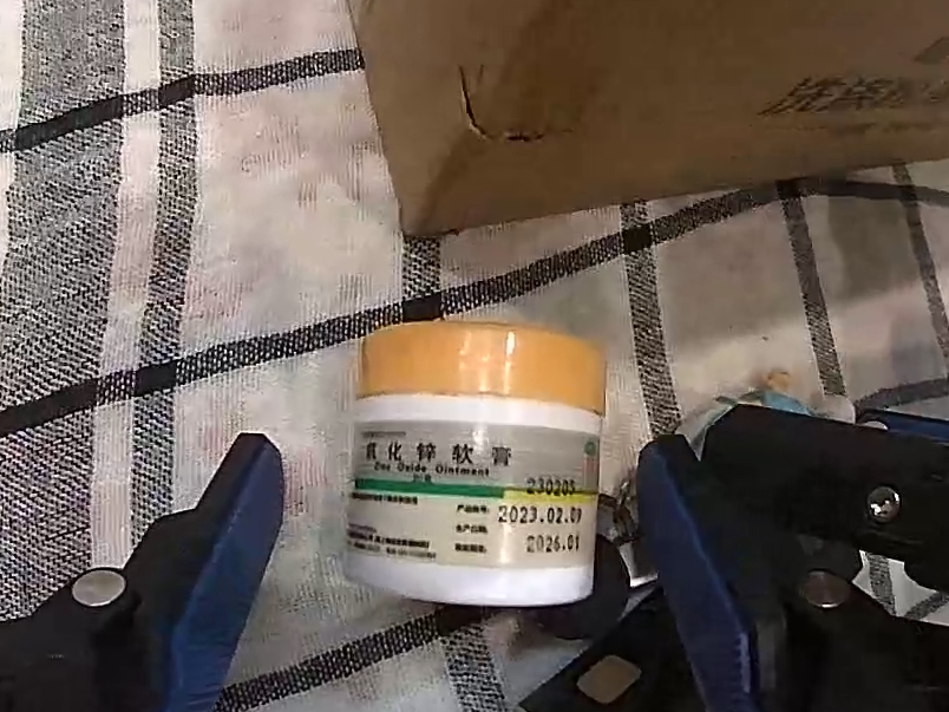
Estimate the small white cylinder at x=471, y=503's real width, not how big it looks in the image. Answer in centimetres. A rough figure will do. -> 4 centimetres
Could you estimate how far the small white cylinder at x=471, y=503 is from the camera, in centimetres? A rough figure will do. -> 9 centimetres
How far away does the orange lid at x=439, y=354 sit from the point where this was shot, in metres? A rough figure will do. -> 0.10 metres
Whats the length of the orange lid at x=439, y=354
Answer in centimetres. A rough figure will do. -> 4 centimetres
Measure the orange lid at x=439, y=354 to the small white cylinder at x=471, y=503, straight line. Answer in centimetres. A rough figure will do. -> 2 centimetres
